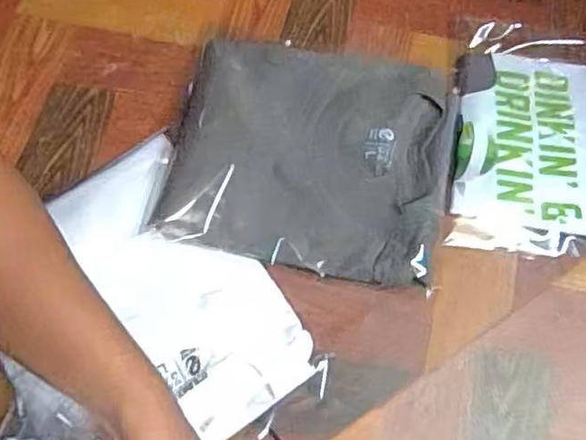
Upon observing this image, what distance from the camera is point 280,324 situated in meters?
0.547

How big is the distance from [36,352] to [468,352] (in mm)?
357

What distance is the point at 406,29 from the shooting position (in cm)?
66.1

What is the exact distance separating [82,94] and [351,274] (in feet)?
1.056

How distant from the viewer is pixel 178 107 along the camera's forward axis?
62.7 centimetres

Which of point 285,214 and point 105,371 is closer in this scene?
point 105,371

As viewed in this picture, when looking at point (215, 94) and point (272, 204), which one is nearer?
point (272, 204)

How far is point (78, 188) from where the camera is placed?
563mm

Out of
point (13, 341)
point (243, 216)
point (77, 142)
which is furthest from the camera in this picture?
point (77, 142)

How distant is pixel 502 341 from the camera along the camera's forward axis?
1.885 feet

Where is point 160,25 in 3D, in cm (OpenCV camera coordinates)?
(-14.1, -20.7, 66.1)

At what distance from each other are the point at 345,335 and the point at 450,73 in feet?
0.929

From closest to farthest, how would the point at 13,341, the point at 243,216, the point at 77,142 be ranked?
1. the point at 13,341
2. the point at 243,216
3. the point at 77,142

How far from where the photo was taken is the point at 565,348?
576 mm

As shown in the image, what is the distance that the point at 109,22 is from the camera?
662 mm

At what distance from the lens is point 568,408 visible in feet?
1.846

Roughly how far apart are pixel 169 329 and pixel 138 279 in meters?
0.049

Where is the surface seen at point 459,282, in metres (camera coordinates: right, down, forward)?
(0.152, 0.056, 0.578)

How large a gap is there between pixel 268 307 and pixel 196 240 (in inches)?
3.34

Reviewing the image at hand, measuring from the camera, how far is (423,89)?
0.623m

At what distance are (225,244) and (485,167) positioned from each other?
0.848ft

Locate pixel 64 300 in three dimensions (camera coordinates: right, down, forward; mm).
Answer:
(-138, 48, 392)

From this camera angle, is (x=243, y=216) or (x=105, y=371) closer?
(x=105, y=371)
